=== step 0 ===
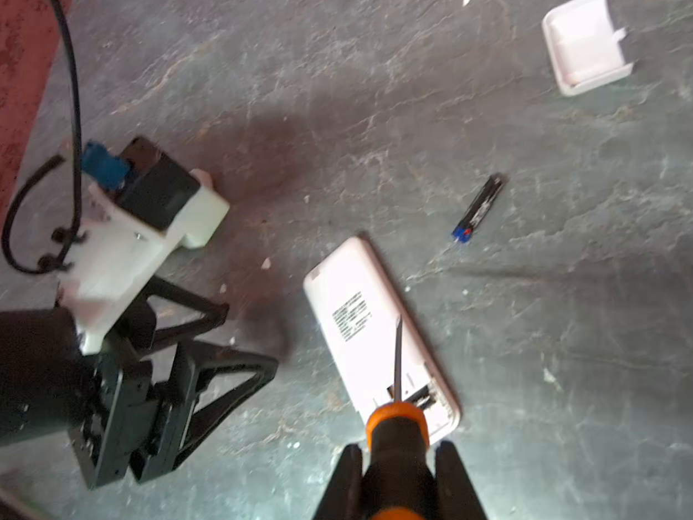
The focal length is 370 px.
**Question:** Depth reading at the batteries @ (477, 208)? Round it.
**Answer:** 22 cm

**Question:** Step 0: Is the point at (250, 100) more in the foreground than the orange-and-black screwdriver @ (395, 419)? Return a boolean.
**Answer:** False

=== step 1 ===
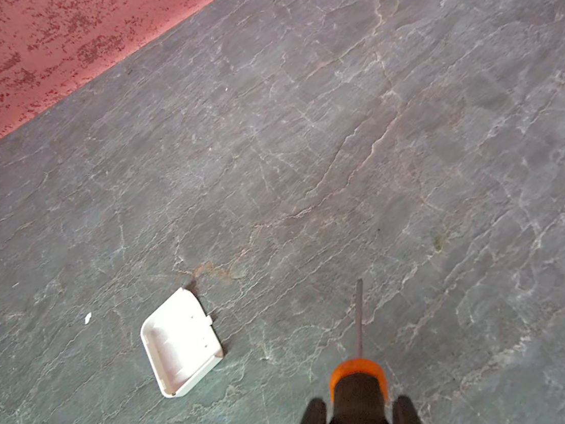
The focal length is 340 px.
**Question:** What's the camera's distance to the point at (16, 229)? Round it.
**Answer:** 38 cm

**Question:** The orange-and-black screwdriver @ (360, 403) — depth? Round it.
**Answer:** 8 cm

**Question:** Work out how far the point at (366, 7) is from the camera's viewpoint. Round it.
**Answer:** 30 cm

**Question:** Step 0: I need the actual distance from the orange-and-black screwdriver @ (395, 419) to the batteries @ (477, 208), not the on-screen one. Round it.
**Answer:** 16 cm

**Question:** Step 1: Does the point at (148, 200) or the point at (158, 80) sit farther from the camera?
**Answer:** The point at (158, 80)

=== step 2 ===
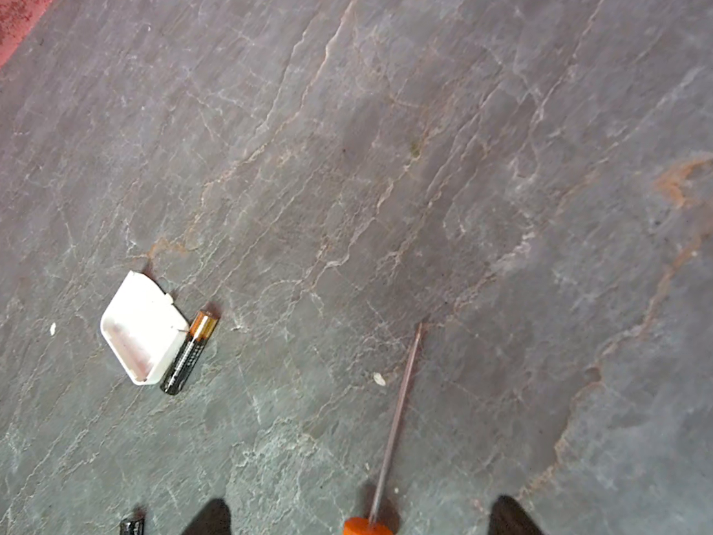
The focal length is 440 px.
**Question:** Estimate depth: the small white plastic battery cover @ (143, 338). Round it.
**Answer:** 24 cm

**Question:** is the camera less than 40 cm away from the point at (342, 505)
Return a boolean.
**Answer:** True

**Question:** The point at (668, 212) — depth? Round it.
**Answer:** 15 cm

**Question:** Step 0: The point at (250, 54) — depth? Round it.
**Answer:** 38 cm

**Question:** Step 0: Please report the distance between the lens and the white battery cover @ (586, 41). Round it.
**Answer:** 21 cm

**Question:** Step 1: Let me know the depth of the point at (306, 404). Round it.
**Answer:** 19 cm

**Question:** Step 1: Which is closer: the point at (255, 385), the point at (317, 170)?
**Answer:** The point at (255, 385)

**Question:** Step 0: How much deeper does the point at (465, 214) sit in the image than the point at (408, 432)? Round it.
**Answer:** 14 cm

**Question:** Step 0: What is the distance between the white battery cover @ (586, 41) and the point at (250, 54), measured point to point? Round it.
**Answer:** 30 cm

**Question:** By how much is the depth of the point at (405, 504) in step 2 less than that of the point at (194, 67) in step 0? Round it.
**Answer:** 26 cm

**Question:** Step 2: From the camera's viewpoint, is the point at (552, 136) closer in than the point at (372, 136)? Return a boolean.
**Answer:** True

